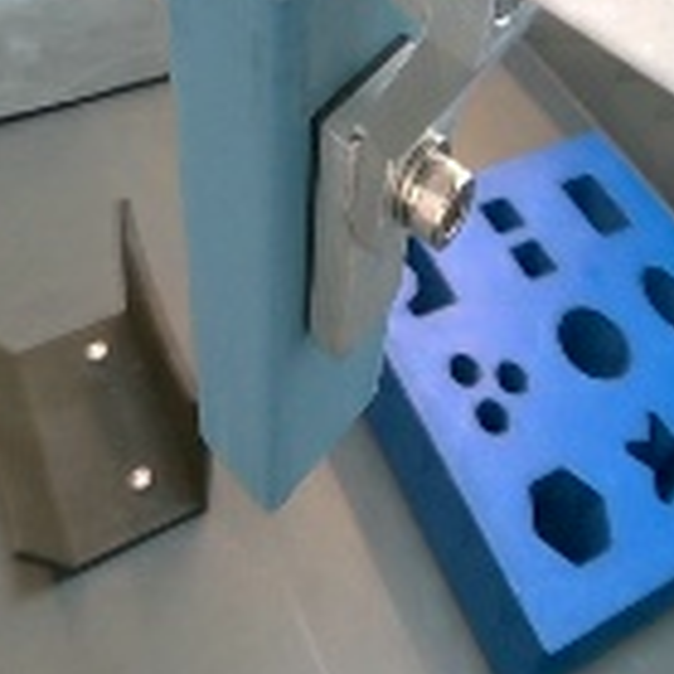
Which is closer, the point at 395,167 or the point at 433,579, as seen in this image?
the point at 395,167

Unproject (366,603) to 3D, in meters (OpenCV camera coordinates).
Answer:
(0.015, 0.107, 0.402)

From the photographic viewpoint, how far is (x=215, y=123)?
4.83 inches

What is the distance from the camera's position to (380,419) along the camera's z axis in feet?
1.47

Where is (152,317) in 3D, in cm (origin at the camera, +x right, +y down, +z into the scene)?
(-10.0, -0.8, 40.4)

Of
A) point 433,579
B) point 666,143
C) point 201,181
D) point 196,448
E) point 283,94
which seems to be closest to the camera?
point 283,94

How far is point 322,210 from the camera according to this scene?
0.422 feet

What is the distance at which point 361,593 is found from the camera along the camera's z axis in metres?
0.40

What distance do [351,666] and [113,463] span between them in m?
0.15

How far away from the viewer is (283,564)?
406mm

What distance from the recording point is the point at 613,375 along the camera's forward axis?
46.8 centimetres

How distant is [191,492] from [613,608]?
0.713 feet

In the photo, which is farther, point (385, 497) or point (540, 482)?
point (385, 497)

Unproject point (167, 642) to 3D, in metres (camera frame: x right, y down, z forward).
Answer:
(-0.086, 0.116, 0.372)

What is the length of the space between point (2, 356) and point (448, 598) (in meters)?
0.27

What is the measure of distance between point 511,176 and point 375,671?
270 mm

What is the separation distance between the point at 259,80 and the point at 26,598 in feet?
1.06

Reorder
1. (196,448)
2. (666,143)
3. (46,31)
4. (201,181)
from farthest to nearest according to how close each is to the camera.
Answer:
(666,143) > (46,31) > (196,448) > (201,181)

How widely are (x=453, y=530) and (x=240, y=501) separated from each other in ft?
0.38

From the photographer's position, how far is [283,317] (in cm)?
14.2

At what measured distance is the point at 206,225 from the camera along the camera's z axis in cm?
13.9

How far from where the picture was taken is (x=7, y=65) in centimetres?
55.2

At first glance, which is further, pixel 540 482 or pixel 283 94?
pixel 540 482
